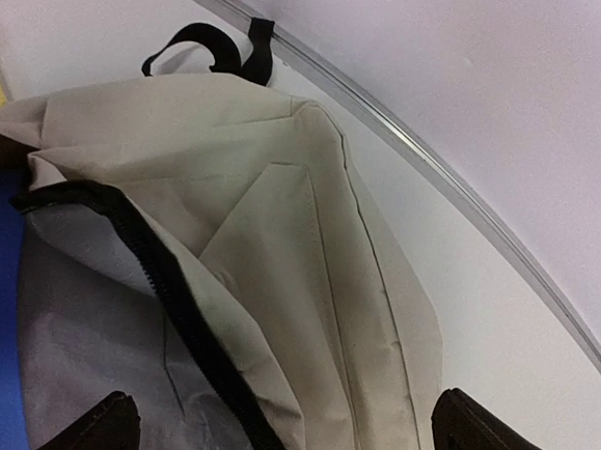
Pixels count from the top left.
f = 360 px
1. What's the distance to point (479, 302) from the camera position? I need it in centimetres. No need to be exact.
~30 cm
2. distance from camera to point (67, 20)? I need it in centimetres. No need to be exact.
~27 cm
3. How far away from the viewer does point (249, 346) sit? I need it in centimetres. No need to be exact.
~12 cm
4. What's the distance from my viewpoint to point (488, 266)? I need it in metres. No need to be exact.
~0.31 m
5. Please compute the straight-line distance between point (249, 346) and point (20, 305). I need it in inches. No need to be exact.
~5 in
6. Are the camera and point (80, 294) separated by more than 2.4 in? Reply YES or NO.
YES
